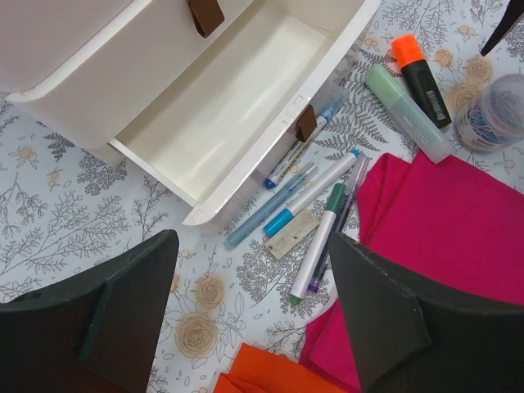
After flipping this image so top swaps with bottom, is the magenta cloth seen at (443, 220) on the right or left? Right
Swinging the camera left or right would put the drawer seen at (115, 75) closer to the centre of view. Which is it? Left
